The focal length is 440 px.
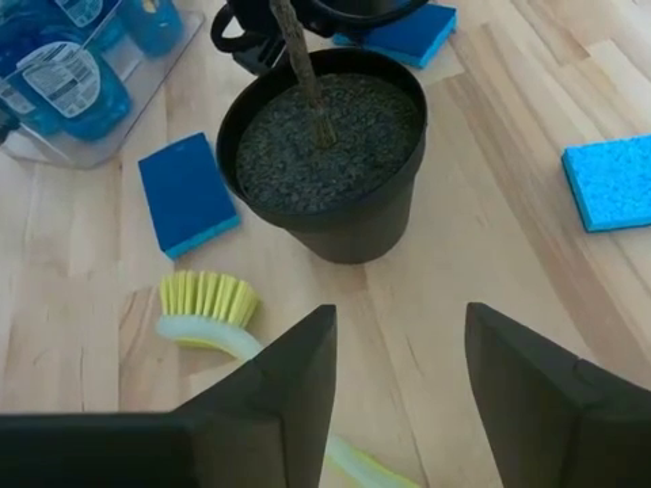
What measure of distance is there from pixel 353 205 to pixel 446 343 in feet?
0.362

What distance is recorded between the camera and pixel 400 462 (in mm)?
240

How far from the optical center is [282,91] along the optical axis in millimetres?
286

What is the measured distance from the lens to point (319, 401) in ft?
0.263

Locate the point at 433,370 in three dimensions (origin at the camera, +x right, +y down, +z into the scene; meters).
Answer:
(0.065, 0.076, 0.259)

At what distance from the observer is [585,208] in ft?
0.880

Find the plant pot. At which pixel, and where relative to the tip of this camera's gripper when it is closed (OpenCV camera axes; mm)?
[326,161], offset (-19, -66, 143)

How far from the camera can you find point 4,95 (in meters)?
0.397

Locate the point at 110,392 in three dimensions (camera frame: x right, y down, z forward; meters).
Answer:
(-0.146, 0.102, 0.312)

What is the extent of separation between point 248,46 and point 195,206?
0.129 m

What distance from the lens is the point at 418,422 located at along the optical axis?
0.248 metres

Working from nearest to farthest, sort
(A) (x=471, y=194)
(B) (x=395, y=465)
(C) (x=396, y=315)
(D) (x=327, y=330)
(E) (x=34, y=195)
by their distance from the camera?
(D) (x=327, y=330), (B) (x=395, y=465), (C) (x=396, y=315), (A) (x=471, y=194), (E) (x=34, y=195)

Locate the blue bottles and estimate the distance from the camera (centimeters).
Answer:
(61, 75), 39.3 centimeters

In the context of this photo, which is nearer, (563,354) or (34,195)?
(563,354)

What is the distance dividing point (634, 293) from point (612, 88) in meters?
0.171

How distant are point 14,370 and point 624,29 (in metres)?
0.552

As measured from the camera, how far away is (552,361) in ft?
0.230

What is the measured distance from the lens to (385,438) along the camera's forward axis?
24.9cm

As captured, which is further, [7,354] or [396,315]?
[7,354]
